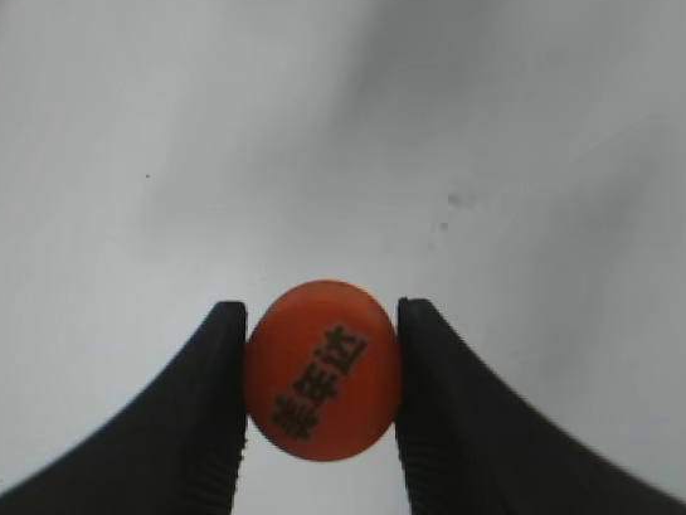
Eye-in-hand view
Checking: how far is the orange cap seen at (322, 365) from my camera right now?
The camera is 0.101 m from the orange cap seen at (322, 365).

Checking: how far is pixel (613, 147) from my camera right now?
The camera is 0.179 m from pixel (613, 147).

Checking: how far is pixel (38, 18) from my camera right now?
The camera is 0.168 m from pixel (38, 18).

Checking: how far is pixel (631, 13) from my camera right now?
The camera is 0.171 m from pixel (631, 13).

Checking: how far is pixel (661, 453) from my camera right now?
The camera is 0.201 m from pixel (661, 453).

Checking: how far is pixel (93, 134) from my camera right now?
The camera is 0.175 m from pixel (93, 134).

